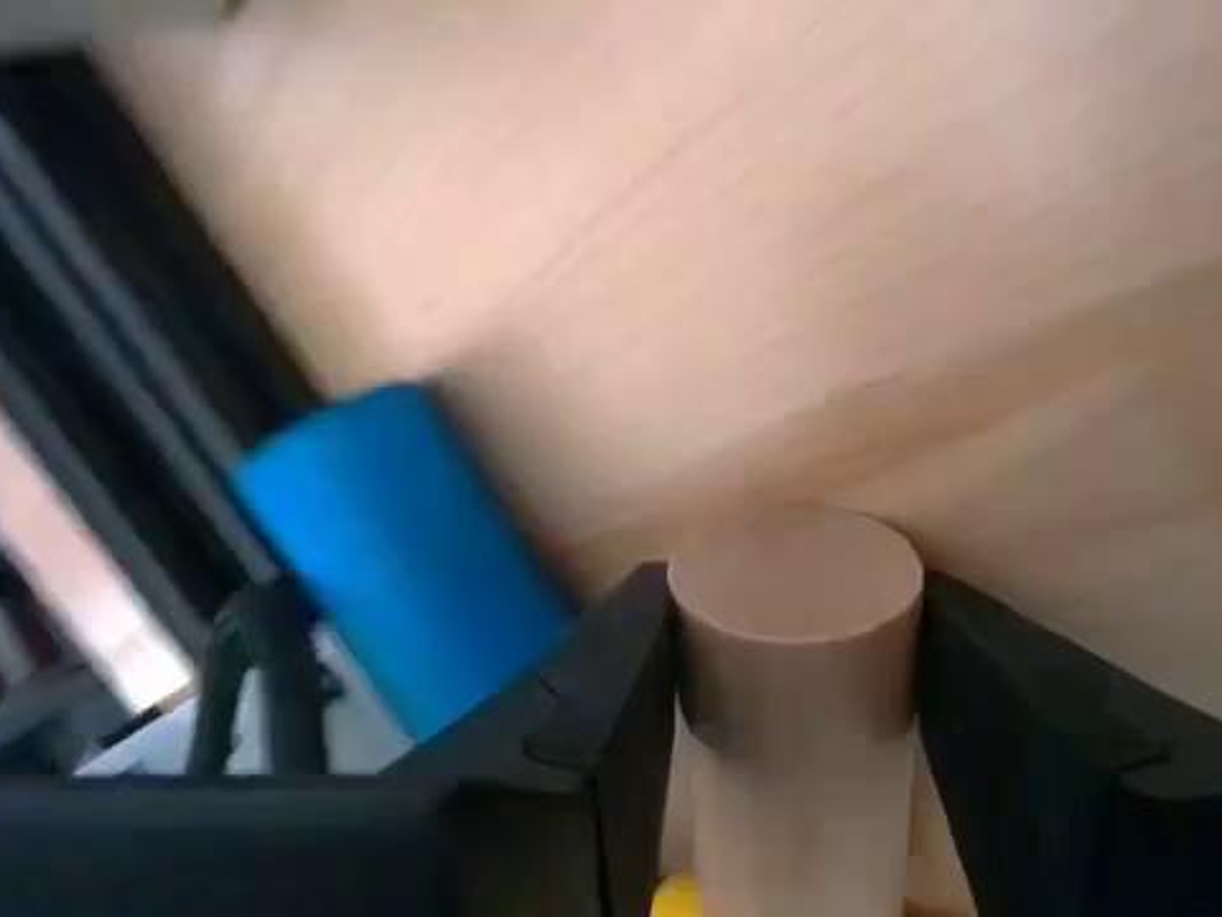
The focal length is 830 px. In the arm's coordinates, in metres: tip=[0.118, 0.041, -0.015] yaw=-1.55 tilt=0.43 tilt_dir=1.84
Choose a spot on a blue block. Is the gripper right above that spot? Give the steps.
Blue block: at (398, 561)
Spot straight below the gripper: (785, 611)
Error right in the picture ≈ -0.051 m
Error up in the picture ≈ 0.004 m
Picture right, in the arm's axes = (cos(yaw), sin(yaw)) = (cos(-1.55), sin(-1.55)) = (0.021, -1.000)
Picture up, in the arm's axes = (-sin(yaw), cos(yaw)) = (1.000, 0.021)
Move = error right * picture right + error up * picture up = -0.051 * (0.021, -1.000) + 0.004 * (1.000, 0.021) = (0.003, 0.051) m
Goal = tip + move = (0.118, 0.041) + (0.003, 0.051) = (0.121, 0.092) m
Distance to move = sqrt(0.003^2 + 0.051^2) = 0.051 m
Lined up (within 0.02 m)? 0.051 >= 0.02, so no
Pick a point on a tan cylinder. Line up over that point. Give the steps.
Tan cylinder: at (793, 625)
Spot straight below the gripper: (785, 611)
Error right in the picture ≈ 0.006 m
Error up in the picture ≈ 0.012 m
Picture right, in the arm's axes = (cos(yaw), sin(yaw)) = (cos(-1.55), sin(-1.55)) = (0.021, -1.000)
Picture up, in the arm's axes = (-sin(yaw), cos(yaw)) = (1.000, 0.021)
Move = error right * picture right + error up * picture up = 0.006 * (0.021, -1.000) + 0.012 * (1.000, 0.021) = (0.012, -0.006) m
Goal = tip + move = (0.118, 0.041) + (0.012, -0.006) = (0.130, 0.035) m
Distance to move = sqrt(0.012^2 + (-0.006)^2) = 0.013 m
Lined up already (within 0.02 m)? 0.013 < 0.02, so yes
